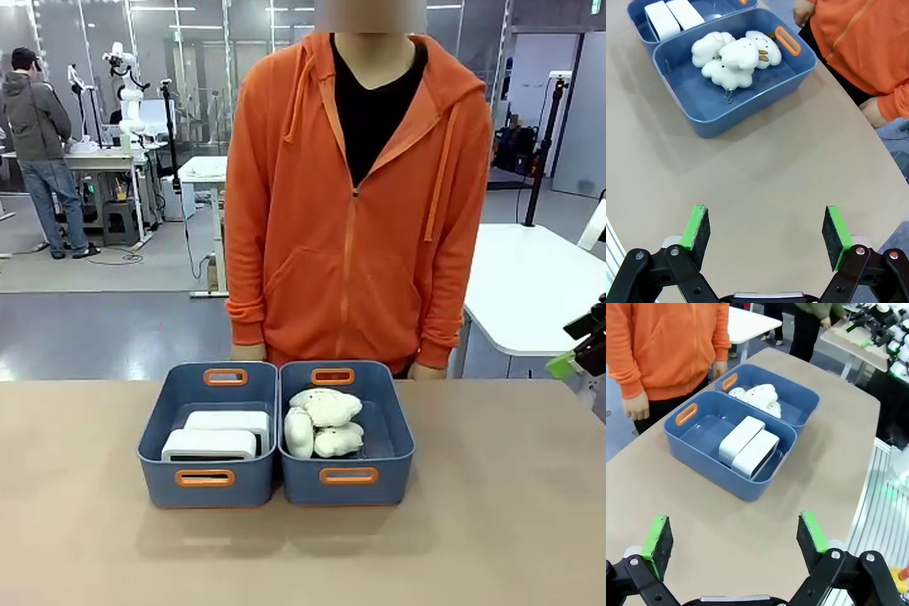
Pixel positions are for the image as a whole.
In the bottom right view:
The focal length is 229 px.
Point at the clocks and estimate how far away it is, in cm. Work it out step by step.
Position in the image: (740, 436)
Endpoints: (731, 431), (746, 445)
Span in the image = √((746 − 731)² + (445 − 431)²) = 21 px
Actual span ≈ 4.7 cm
Depth = focal length × actual span / span in the image = 229 × 4.7 / 21 = 51.3 cm
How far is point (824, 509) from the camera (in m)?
0.52
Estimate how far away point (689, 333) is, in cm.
57.5
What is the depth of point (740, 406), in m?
0.59
